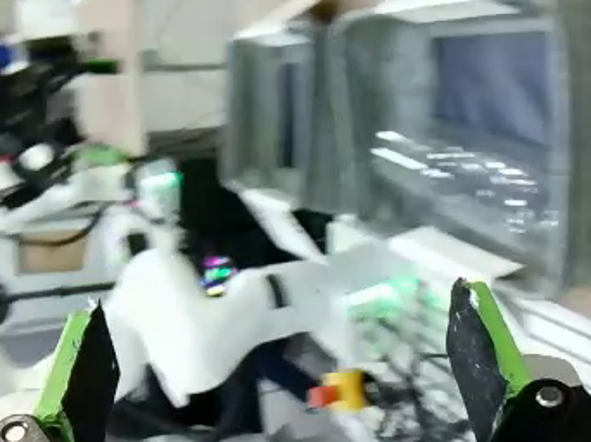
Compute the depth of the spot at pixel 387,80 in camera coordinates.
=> 23.7 inches
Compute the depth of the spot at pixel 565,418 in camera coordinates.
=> 3.7 inches
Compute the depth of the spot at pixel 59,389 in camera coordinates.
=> 4.3 inches
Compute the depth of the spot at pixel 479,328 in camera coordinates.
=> 5.1 inches
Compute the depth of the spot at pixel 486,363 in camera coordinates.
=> 4.8 inches
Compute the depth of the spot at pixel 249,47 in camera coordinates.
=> 33.1 inches
